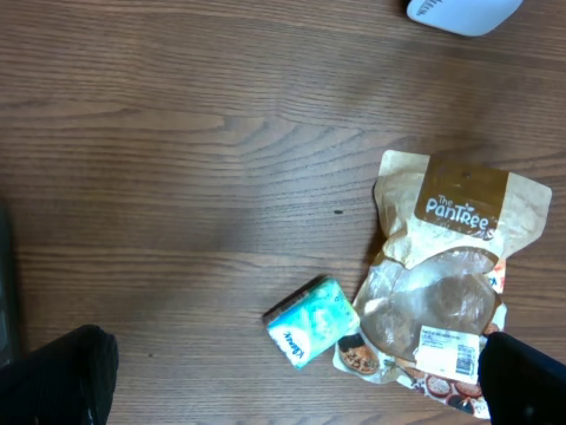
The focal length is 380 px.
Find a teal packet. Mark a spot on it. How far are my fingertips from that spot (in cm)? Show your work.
Where the fingertips would meet: pixel (291, 349), depth ~ 9.5 cm
Teal packet: pixel (314, 318), depth ~ 34.2 cm
Forward = object depth - fingertip depth = 34.2 - 9.5 = 24.7 cm
Right of the fingertips ~ 1.8 cm
Down from the fingertips ~ 5.9 cm
Straight-line distance = sqrt(forward**2 + right**2 + down**2) = sqrt(24.7**2 + 1.8**2 + 5.9**2) = 25.5 cm
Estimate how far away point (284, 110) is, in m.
0.356
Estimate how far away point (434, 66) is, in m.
0.380
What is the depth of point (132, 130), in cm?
33.3
